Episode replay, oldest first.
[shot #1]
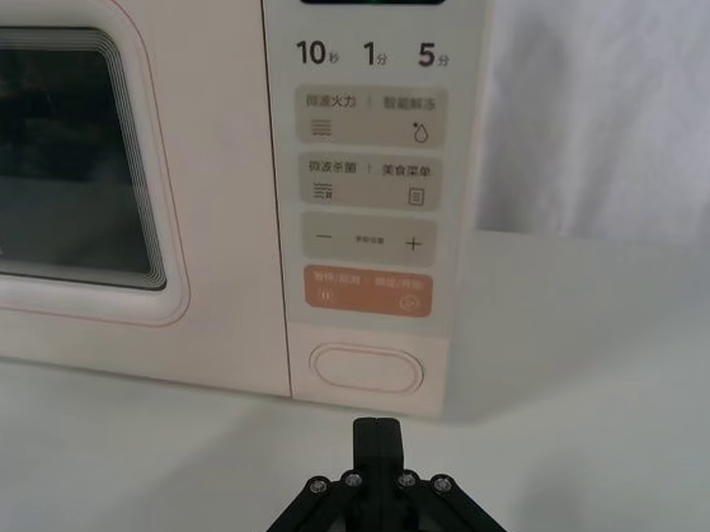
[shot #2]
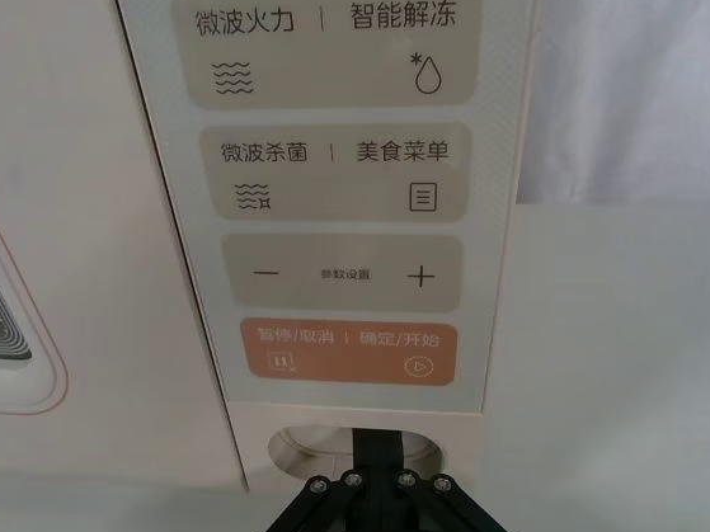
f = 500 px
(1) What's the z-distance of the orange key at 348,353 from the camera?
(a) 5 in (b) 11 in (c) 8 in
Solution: a
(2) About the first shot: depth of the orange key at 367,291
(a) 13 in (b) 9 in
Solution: b
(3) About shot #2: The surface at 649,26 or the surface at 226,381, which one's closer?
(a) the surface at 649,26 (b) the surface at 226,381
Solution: b
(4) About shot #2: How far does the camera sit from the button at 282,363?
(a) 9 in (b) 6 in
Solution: b
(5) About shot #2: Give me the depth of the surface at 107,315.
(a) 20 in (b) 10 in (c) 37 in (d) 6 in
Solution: d
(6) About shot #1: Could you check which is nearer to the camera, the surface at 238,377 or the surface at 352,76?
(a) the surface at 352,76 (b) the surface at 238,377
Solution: a
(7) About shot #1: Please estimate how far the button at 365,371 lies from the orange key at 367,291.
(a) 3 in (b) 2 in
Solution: b
